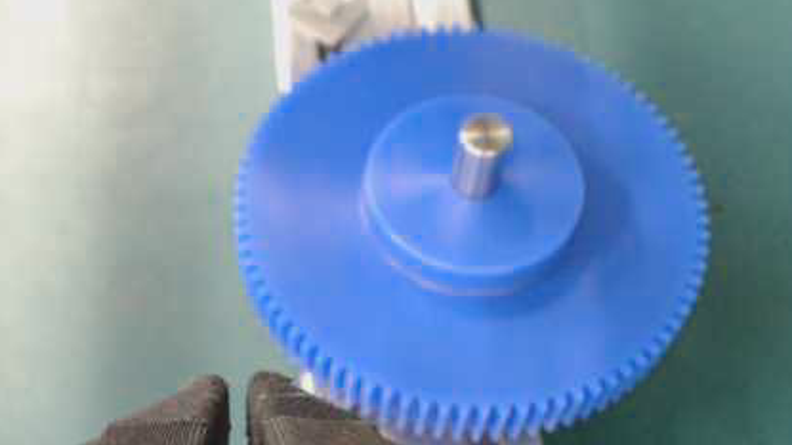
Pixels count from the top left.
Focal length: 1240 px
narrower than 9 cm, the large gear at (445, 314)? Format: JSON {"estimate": false}
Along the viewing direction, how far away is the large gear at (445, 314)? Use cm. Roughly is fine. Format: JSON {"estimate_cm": 30}
